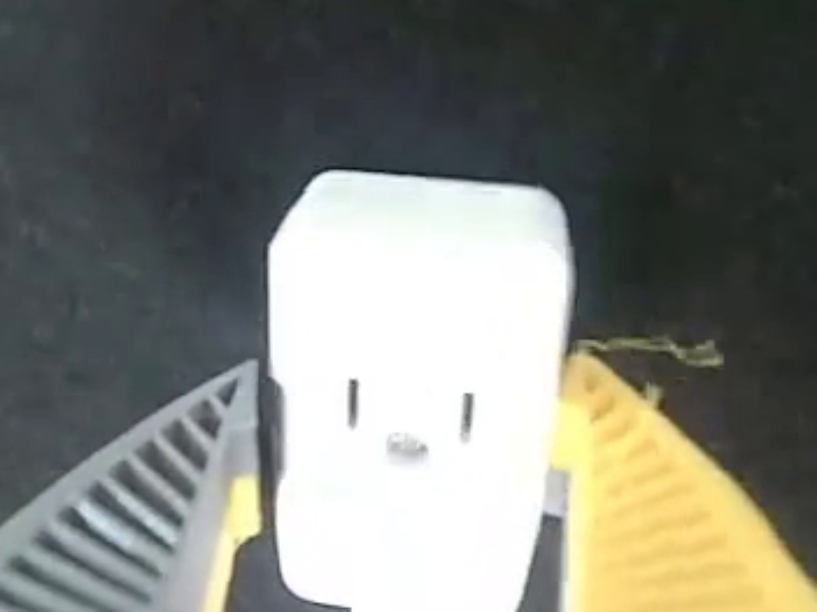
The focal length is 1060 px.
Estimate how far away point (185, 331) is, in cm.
13.2
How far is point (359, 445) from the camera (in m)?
0.12
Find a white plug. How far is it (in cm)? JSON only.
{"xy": [422, 292], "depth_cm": 10.7}
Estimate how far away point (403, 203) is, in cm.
11.3
